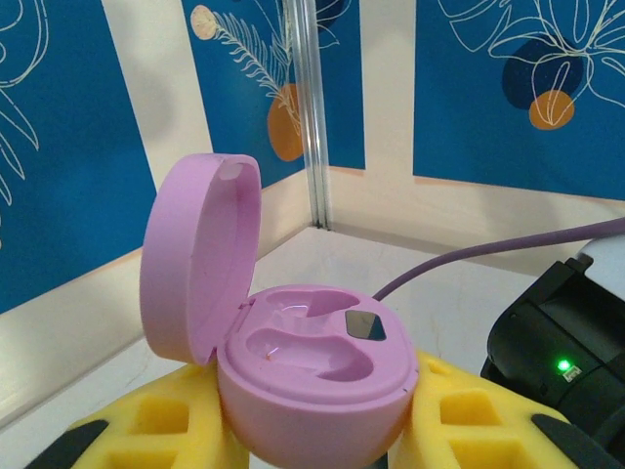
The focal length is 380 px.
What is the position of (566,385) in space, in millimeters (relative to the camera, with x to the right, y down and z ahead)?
(106, 64, 159)

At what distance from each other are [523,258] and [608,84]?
31.2 cm

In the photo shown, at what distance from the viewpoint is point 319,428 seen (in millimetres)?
61

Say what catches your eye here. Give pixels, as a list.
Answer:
- pink charging case (312, 366)

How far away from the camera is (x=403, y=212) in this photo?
834mm

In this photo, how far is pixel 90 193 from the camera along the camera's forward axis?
0.524 metres

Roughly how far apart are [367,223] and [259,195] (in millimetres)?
814

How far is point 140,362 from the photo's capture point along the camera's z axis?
1.811 feet

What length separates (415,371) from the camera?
7.3cm

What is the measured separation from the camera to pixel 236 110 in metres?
0.704

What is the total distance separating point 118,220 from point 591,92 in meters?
0.722

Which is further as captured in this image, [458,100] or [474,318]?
[458,100]

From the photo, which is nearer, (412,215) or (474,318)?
(474,318)

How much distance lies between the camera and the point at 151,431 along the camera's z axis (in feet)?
0.227

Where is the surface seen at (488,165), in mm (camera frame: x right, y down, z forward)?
(316, -120, 689)

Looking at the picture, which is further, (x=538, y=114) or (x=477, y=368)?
(x=538, y=114)

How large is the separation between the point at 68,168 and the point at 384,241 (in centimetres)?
63.8

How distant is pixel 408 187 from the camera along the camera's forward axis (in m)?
0.801
